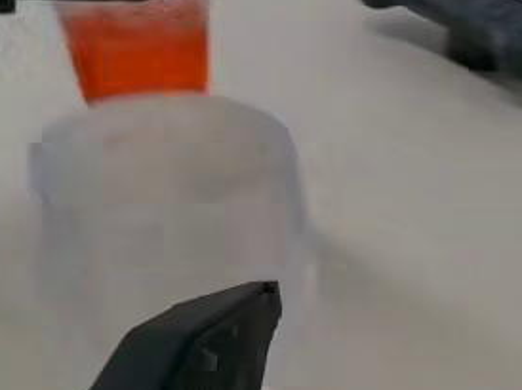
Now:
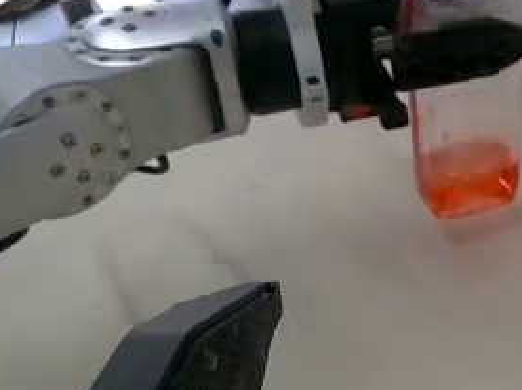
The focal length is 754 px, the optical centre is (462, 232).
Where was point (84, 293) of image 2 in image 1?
out of view
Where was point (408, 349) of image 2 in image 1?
out of view
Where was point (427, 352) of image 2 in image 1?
out of view
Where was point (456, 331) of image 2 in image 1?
out of view
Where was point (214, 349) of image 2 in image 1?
on the gripper
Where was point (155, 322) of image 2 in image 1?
on the gripper
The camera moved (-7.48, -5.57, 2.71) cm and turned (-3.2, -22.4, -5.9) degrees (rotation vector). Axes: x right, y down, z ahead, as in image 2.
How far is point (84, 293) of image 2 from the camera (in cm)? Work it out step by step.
Match in image 1: out of view, so can't triangulate
Depth by eye ≈ 41.6 cm
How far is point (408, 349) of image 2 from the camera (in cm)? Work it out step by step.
Match in image 1: out of view, so can't triangulate
Depth by eye ≈ 38.1 cm
